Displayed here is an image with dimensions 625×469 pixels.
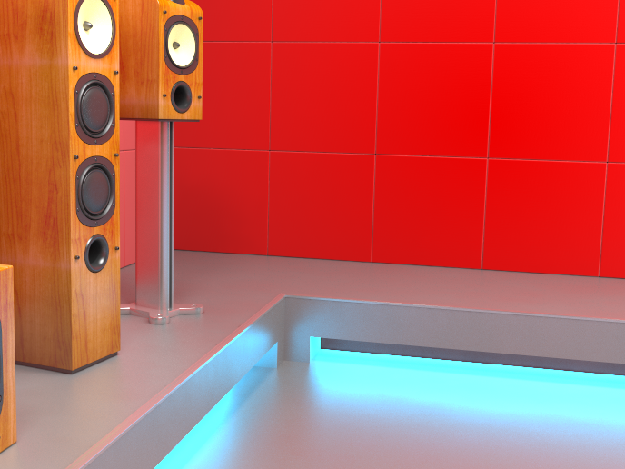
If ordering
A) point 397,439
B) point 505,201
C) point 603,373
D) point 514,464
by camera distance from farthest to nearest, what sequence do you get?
point 505,201
point 603,373
point 397,439
point 514,464

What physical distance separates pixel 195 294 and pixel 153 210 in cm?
48

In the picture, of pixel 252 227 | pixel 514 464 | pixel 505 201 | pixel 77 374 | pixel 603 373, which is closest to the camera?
pixel 77 374

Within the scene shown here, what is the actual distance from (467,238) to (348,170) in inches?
24.4

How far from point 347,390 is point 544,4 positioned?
1872 mm

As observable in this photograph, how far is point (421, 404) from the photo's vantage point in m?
2.61

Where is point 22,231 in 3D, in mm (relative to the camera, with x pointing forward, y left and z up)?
(2037, 736, 8)

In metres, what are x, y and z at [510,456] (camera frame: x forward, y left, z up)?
(2.23, -0.54, -0.61)

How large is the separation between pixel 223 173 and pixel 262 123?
0.30 metres

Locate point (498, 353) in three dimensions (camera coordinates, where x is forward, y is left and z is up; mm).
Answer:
(3065, -703, -448)

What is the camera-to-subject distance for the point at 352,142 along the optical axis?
12.1 ft

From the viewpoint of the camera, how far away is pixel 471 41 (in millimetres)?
3507

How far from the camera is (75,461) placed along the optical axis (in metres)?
1.53

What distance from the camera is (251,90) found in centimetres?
375

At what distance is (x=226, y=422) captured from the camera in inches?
95.1

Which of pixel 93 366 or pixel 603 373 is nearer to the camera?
pixel 93 366

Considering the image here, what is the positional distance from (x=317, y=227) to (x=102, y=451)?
2268mm

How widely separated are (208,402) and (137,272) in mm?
640

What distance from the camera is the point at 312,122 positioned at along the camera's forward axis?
370cm

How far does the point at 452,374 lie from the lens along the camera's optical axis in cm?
294

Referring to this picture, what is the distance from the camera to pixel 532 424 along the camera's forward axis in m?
2.47

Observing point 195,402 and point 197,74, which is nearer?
point 195,402

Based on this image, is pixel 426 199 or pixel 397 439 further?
pixel 426 199
